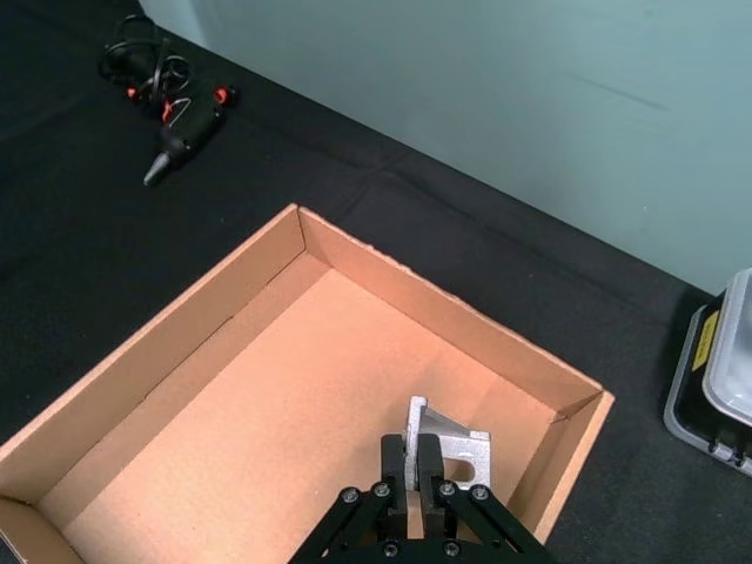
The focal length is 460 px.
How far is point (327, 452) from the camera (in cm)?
23.2
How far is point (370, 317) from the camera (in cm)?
27.9
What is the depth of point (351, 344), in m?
0.268
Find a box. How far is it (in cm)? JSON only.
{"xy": [209, 441], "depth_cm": 23.5}
